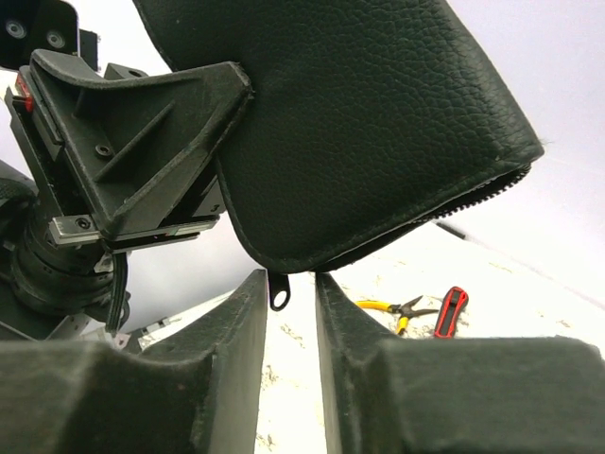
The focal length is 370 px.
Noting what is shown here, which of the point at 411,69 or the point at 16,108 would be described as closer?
the point at 411,69

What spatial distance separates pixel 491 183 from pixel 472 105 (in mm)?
19

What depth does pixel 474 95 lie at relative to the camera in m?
0.09

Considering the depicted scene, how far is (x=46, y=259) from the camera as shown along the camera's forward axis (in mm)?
198

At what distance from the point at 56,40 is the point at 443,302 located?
25.83 inches

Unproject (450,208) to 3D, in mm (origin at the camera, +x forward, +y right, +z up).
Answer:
(96, 38, 5)

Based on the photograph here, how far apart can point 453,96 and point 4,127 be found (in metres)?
0.55

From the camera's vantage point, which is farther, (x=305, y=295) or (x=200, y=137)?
(x=305, y=295)

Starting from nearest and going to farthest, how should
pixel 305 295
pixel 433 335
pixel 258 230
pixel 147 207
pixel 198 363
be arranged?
pixel 198 363 < pixel 258 230 < pixel 147 207 < pixel 433 335 < pixel 305 295

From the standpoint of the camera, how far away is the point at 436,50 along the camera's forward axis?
88mm

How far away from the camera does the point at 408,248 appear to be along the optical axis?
0.84m

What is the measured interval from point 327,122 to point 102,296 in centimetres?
20.0

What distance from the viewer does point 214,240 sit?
70.0 centimetres

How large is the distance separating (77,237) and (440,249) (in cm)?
79.6

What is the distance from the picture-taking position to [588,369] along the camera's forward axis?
32 millimetres

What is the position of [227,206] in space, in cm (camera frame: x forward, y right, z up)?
(13.1, -2.7, 0.8)

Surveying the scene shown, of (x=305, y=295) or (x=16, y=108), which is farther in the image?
(x=305, y=295)

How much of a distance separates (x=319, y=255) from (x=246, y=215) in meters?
0.03

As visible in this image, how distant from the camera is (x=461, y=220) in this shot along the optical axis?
873 mm

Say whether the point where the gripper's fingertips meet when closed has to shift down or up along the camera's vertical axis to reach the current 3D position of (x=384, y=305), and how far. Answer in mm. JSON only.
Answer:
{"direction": "down", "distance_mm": 119}

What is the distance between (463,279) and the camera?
75.0 centimetres

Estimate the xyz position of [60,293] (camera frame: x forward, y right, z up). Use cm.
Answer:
(21.3, -14.2, -3.7)

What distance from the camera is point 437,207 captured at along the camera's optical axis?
94mm

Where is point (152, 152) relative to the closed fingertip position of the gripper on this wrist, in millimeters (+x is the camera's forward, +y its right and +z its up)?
(0, -55, 50)

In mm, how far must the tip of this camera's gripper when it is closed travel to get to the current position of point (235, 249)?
604

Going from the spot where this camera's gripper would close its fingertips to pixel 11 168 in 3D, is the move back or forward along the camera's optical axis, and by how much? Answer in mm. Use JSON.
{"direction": "forward", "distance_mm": 71}

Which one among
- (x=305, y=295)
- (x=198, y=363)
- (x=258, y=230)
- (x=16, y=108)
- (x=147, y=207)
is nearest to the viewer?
(x=198, y=363)
